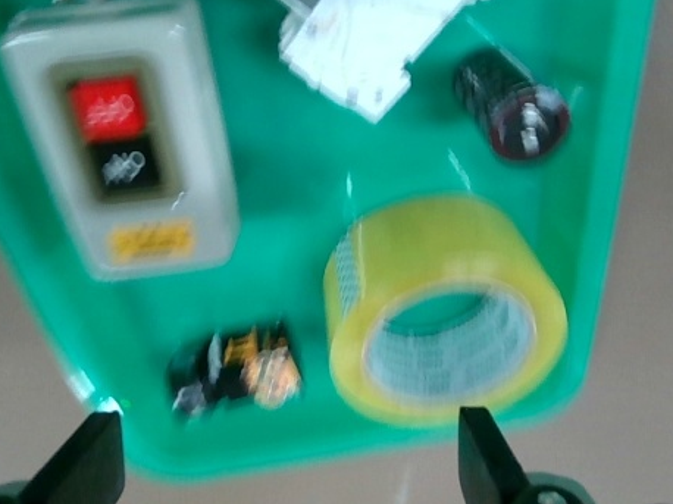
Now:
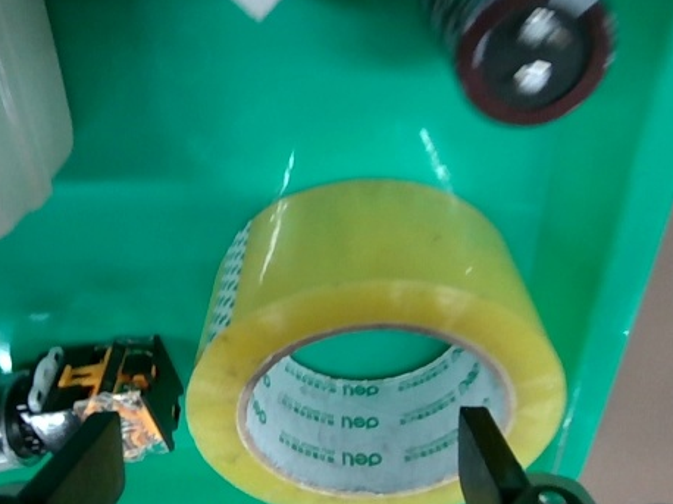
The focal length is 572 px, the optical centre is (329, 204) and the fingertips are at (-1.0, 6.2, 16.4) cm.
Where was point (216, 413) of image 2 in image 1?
[349, 361]
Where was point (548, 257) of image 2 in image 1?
[545, 235]
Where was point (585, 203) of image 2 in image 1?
[566, 199]
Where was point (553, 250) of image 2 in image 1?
[548, 230]
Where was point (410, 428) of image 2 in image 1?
[466, 352]
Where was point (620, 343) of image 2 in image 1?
[599, 285]
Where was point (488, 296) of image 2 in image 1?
[512, 265]
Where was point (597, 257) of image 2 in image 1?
[576, 235]
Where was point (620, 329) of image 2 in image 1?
[597, 280]
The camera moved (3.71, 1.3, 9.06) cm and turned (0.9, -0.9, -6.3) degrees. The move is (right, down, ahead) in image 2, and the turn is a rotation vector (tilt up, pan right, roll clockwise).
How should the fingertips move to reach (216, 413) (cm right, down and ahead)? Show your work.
In image 1: (349, 361)
Lens distortion: small
With the camera's turn undone = (349, 361) rotated by (-0.9, 0.9, 6.3) degrees = (340, 373)
Shift in x = 340 - 216 = 124 px
Pixels from centre = 340 - 329 = 11 px
Depth = (focal length * move right - pixels from centre * move ahead) / shift = (572 * 3.71 - 11 * 9.06) / 124 = (2122.12 - 99.66) / 124 = 2022.46 / 124 = 16.3 cm
Right of the camera = (x - centre x) * depth / focal length = (216 - 329) * 16.3 / 572 = -3.2 cm
Down from the camera = (y - centre y) * depth / focal length = (413 - 204) * 16.3 / 572 = 6.0 cm
Offset = (right, down, depth) - fingertips = (-3.2, 6.0, 16.3) - (-1.0, 6.2, 16.4) = (-2.2, -0.2, -0.1) cm
Would closing now pinch that exact spot? maybe
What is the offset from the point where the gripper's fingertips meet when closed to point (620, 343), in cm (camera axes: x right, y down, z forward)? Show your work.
In image 1: (599, 285)
Lens distortion: small
With the camera's turn undone = (599, 285) rotated by (-0.9, 0.9, 6.3) degrees = (600, 325)
Shift in x = 600 - 620 = -20 px
Pixels from centre = 600 - 329 = 271 px
Depth = (focal length * move right - pixels from centre * move ahead) / shift = (572 * 3.71 - 271 * 9.06) / (-20) = (2122.12 - 2455.26) / (-20) = -333.14 / (-20) = 16.7 cm
Right of the camera ~ 8.6 cm
Down from the camera ~ 4.1 cm
Offset = (right, down, depth) - fingertips = (8.6, 4.1, 16.7) - (-1.0, 6.2, 16.4) = (9.6, -2.1, 0.3) cm
Would closing now pinch that exact spot? no
